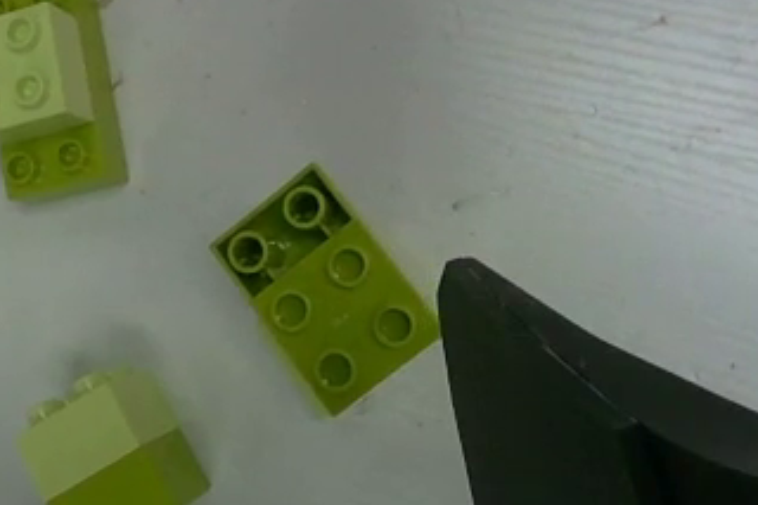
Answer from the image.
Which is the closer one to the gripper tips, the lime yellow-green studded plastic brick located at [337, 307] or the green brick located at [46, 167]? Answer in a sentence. The answer is the lime yellow-green studded plastic brick.
